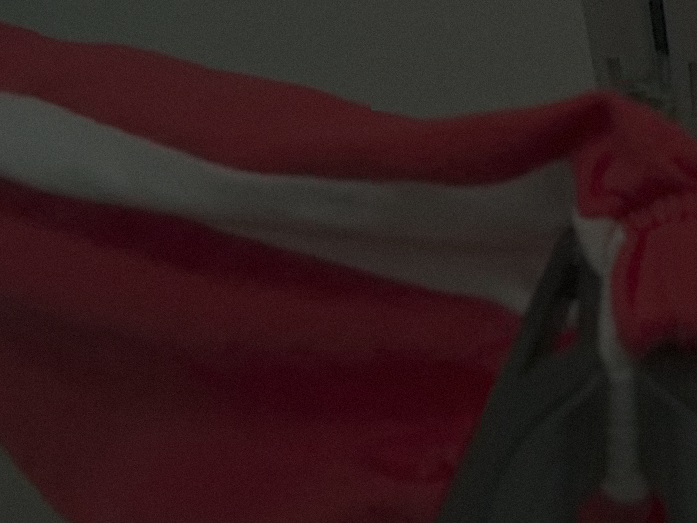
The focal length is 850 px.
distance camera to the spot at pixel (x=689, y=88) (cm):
45.7
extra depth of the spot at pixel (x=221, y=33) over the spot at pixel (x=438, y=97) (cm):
8.9
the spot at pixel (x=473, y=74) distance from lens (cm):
54.8
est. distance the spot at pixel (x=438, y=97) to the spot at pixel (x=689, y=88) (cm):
17.7
